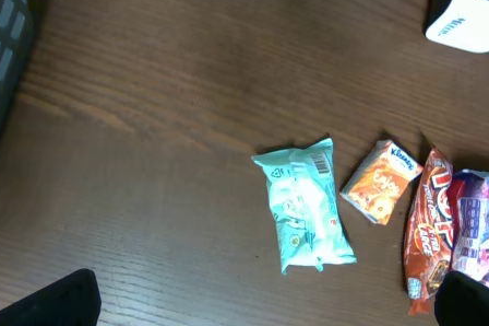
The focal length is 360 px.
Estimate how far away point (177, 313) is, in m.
0.343
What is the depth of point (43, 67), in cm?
33.3
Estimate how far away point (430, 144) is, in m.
0.399
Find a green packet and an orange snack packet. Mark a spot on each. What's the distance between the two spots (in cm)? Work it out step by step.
Green packet: pixel (298, 169), depth: about 34.0 cm
Orange snack packet: pixel (388, 170), depth: about 35.1 cm
Difference in the image plane: about 9.0 cm
Depth difference = 35.1 - 34.0 = 1.1 cm
Total distance = sqrt(difference in the image plane^2 + depth difference^2) = sqrt(9.0^2 + 1.1^2) = 9.1 cm
